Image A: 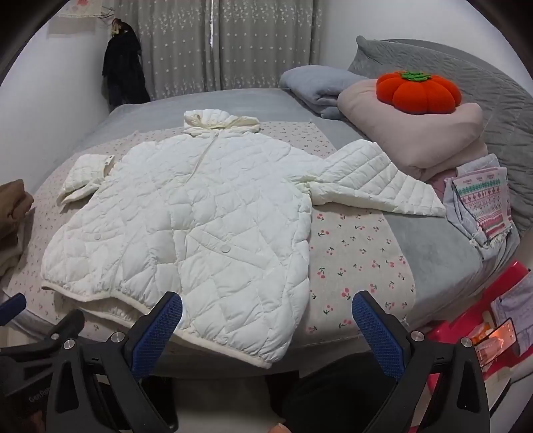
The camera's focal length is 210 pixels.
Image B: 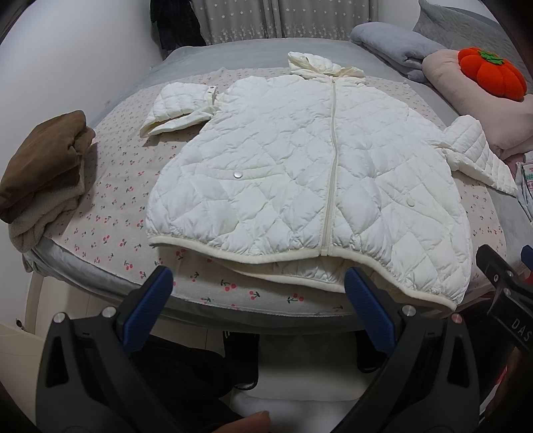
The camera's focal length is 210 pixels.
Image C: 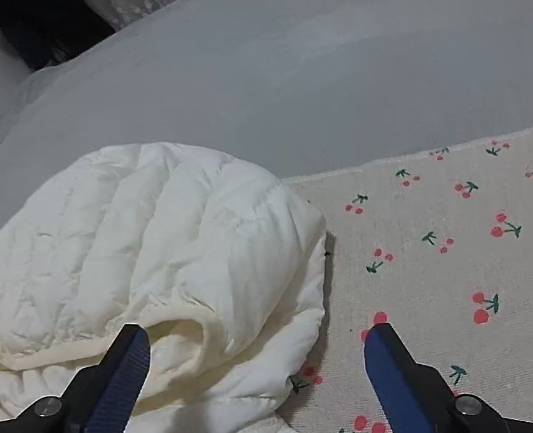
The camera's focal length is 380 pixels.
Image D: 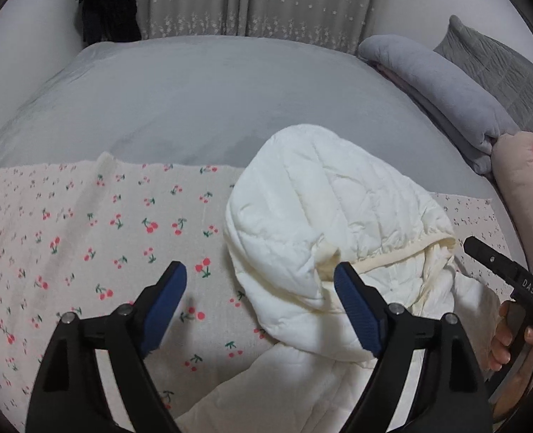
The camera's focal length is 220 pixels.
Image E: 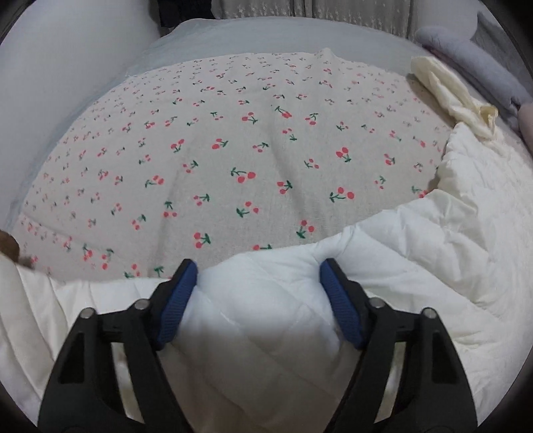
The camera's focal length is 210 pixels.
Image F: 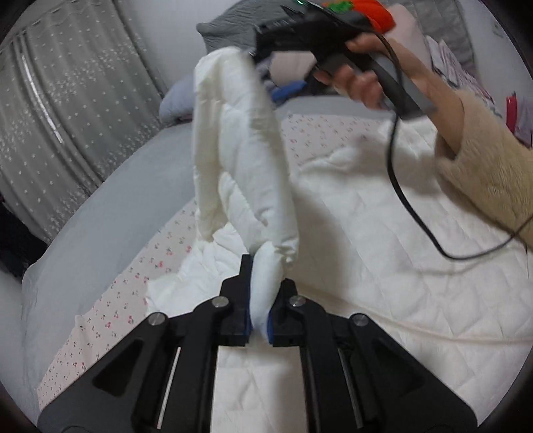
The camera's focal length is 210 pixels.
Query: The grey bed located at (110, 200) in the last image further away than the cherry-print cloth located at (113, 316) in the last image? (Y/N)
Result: Y.
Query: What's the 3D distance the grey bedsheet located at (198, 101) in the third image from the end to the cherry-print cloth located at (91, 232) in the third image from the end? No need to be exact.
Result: Around 10 in, point to point.
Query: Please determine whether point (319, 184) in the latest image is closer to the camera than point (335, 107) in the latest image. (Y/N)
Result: Y.
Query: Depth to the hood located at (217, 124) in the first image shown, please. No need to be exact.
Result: Looks like 23 in.
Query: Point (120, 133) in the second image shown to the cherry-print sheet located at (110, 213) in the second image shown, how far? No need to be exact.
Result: Straight line: 14 in.
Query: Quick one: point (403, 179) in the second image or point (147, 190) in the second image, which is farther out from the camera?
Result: I think point (147, 190) in the second image.
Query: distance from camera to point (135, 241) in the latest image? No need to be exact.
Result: About 15 in from the camera.
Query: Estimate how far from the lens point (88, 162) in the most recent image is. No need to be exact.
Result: Its depth is about 51 in.
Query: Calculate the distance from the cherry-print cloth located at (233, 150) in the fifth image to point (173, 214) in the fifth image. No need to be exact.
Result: Around 3 in, point to point.
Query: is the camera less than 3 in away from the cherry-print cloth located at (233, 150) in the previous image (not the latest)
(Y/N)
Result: N.
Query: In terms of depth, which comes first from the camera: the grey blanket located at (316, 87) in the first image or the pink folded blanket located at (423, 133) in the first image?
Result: Looks like the pink folded blanket.
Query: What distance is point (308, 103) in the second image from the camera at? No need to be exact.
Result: That's 15 in.
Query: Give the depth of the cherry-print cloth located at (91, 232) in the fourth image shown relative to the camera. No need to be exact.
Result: It's roughly 6 in from the lens.
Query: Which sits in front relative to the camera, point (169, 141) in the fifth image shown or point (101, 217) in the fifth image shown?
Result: Looks like point (101, 217) in the fifth image shown.
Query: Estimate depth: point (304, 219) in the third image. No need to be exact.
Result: 6 in from the camera.
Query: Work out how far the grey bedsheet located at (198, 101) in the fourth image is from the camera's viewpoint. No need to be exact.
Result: Looks like 12 in.
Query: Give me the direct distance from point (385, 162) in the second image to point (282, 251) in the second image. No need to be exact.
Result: I'd say 8 in.
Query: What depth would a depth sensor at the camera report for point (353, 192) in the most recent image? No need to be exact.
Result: It's 10 in away.
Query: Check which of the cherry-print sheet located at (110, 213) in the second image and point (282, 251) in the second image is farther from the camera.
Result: The cherry-print sheet located at (110, 213) in the second image is farther.
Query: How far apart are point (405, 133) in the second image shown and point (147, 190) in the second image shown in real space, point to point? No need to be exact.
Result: It's about 20 in.
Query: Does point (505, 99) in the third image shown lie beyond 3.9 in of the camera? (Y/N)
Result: Y.
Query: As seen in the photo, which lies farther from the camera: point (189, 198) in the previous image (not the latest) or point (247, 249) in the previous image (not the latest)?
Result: It's point (189, 198) in the previous image (not the latest).
